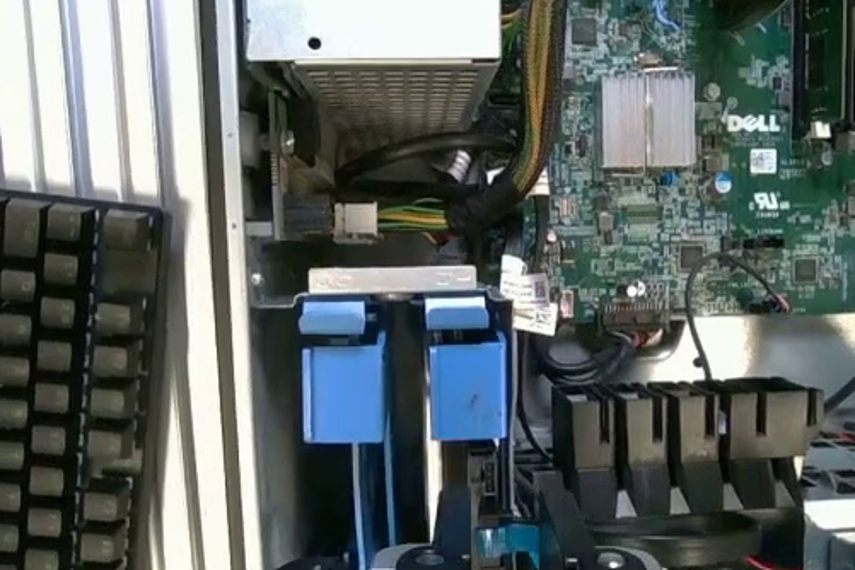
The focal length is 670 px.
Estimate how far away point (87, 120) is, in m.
0.324
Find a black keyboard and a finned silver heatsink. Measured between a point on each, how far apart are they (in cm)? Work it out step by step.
Black keyboard: at (34, 287), depth ≈ 29.2 cm
Finned silver heatsink: at (649, 108), depth ≈ 31.0 cm
Gap across the image ≈ 28.7 cm
Depth gap = 31.0 - 29.2 = 1.8 cm
Total distance = √(gap across the image² + depth gap²) = √(28.7² + 1.8²) = 28.8 cm
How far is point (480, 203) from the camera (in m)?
0.250
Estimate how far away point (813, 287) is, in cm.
33.2
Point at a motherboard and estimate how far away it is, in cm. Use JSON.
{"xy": [770, 149], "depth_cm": 32.4}
